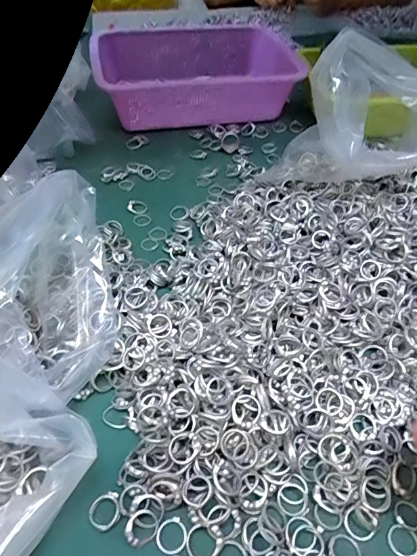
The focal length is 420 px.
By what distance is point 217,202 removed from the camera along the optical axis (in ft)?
1.664

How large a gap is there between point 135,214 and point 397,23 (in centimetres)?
83.5

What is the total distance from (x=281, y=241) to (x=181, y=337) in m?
0.162

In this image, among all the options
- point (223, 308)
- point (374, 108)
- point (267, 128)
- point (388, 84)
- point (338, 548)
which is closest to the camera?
point (338, 548)

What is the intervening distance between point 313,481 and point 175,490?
0.095m

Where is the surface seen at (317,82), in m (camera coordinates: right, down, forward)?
(0.109, -0.197, 0.426)

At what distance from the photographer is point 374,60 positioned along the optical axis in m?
0.441

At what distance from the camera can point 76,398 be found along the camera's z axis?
1.093ft

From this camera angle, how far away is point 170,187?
540 mm

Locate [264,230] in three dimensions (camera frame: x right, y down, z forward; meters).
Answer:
(0.058, -0.049, 0.440)

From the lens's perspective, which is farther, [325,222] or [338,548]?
[325,222]

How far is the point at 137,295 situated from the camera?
38.7cm

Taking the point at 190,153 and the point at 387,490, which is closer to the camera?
the point at 387,490

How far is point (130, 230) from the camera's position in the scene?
47.5 cm

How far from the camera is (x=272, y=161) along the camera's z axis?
590 millimetres

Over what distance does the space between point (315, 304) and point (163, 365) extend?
0.479ft

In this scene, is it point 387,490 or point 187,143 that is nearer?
point 387,490

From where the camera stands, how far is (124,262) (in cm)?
43.6

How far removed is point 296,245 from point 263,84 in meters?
0.299

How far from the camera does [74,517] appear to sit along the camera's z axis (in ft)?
0.902

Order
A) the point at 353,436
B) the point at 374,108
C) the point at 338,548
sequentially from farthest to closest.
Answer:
the point at 374,108 > the point at 353,436 > the point at 338,548

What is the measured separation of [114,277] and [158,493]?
20.3cm

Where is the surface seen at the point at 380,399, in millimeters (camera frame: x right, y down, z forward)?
(134, 94, 330)
